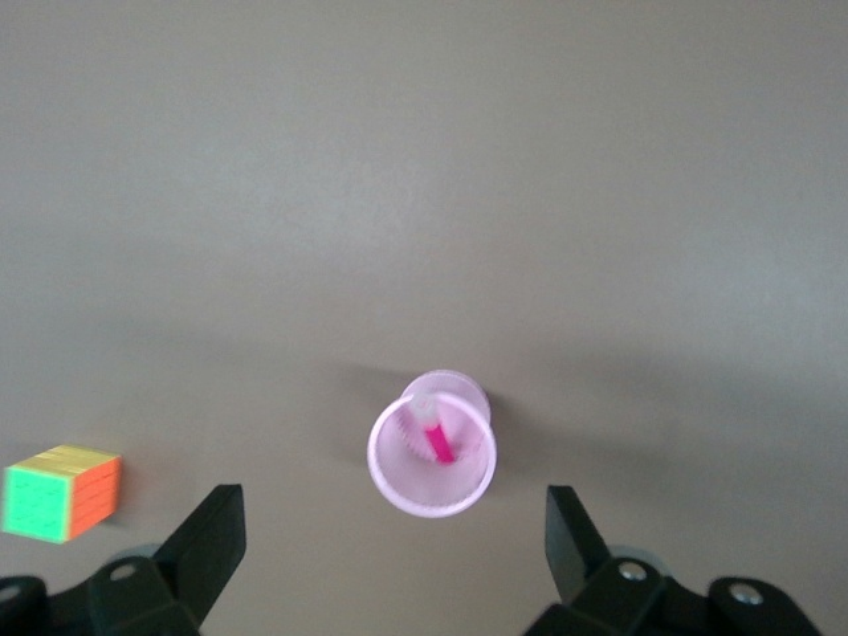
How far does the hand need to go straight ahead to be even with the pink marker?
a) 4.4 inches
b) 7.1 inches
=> b
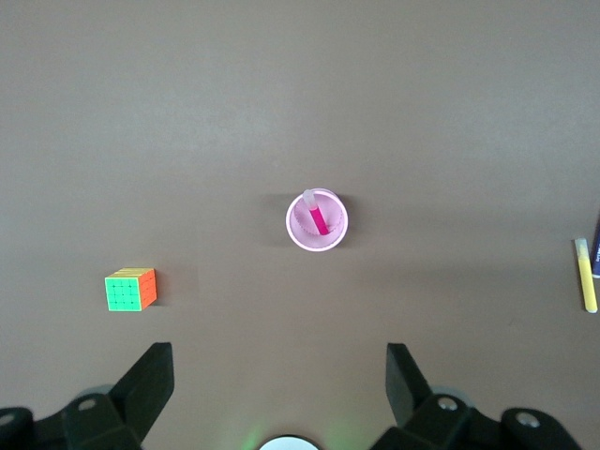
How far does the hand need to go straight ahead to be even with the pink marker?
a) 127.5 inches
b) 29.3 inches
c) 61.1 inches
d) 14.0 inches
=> d
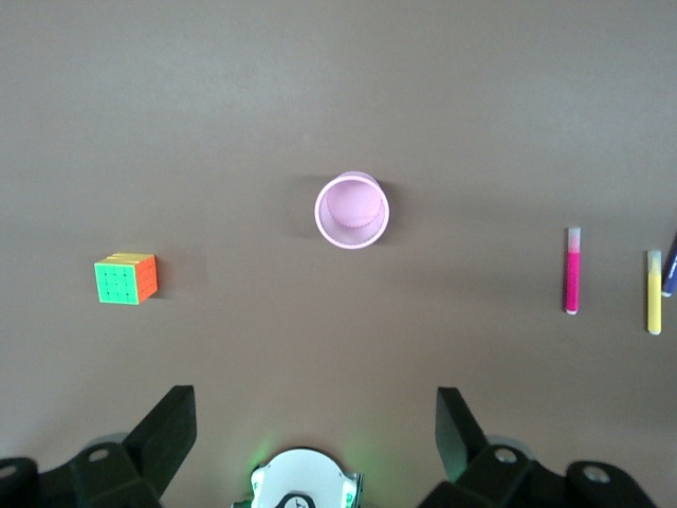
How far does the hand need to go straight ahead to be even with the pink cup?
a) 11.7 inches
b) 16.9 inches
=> b
